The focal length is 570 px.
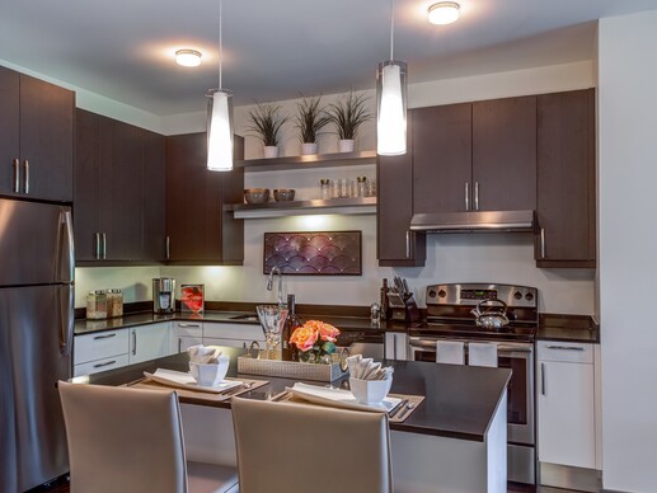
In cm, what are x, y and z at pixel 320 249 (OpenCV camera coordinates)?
(-6, 3, 458)

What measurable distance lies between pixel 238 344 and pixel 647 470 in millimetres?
2678

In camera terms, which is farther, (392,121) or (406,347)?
(406,347)

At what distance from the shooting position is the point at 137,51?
3.52m

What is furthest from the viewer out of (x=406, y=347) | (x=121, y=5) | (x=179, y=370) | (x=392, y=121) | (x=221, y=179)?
(x=221, y=179)

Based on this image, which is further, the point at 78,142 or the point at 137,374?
the point at 78,142

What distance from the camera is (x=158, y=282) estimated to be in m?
4.84

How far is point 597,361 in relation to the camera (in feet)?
10.6

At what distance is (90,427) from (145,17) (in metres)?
2.25

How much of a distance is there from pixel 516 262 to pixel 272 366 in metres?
2.37

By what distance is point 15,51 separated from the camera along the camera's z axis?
3517mm

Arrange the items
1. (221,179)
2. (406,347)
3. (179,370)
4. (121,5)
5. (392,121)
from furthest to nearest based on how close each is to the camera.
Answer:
(221,179) > (406,347) > (121,5) > (179,370) > (392,121)

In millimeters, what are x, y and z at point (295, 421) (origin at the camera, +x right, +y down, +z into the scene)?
(-87, 458, 1476)

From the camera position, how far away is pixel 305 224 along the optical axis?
467 cm

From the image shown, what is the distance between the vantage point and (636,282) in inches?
124

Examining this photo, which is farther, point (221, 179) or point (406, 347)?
point (221, 179)

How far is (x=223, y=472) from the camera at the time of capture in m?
1.95

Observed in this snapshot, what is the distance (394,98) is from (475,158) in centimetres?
203

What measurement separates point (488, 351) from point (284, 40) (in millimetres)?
2243

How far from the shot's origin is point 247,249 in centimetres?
487

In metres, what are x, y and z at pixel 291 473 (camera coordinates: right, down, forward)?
(-0.10, 0.61, 1.52)

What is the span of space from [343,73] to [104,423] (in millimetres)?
3044

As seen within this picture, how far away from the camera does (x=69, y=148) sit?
3.42 m
